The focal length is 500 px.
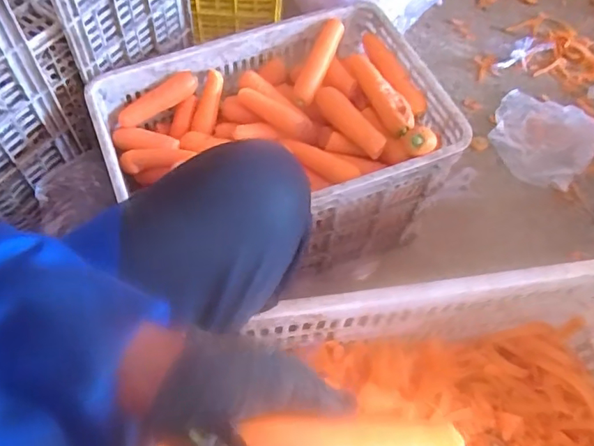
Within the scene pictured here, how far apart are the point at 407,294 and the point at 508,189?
0.621 metres

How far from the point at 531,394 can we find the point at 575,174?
0.595 meters

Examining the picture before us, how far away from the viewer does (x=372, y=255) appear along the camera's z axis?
955mm

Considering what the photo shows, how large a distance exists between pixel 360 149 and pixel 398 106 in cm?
8.4

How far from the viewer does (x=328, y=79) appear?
2.978ft

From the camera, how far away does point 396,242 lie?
95.9cm

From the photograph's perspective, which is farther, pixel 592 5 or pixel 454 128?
pixel 592 5

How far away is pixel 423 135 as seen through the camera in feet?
2.490

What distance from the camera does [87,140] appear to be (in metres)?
0.914

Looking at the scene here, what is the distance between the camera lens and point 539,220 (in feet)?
3.546

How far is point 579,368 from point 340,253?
38.6 cm

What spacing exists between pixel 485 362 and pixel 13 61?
79.6 cm

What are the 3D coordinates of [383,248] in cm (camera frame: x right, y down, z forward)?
(15.5, 5.3, 95.7)

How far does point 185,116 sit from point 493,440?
71.2 cm

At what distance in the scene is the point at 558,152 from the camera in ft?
3.774

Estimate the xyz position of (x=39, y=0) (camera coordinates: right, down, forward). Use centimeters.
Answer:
(-40.9, -34.7, 80.4)

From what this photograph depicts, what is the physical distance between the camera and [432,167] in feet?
2.599

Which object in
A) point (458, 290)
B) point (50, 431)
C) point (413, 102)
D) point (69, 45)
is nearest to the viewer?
point (50, 431)

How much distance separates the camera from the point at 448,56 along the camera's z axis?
4.237ft

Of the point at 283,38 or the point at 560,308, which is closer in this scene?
the point at 560,308

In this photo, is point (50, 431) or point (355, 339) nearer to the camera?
point (50, 431)

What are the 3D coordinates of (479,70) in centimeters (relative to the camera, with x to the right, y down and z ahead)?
(41.2, -34.2, 126.9)

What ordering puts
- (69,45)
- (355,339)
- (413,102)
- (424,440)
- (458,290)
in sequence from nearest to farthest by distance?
(424,440) → (458,290) → (355,339) → (69,45) → (413,102)
